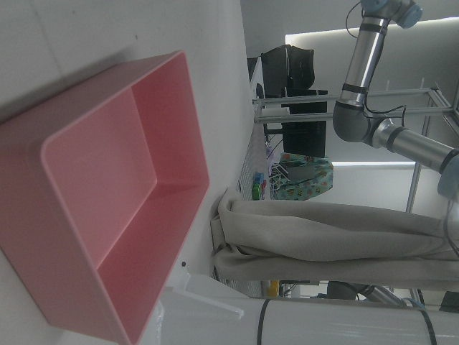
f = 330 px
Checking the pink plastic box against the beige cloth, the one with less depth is the pink plastic box.
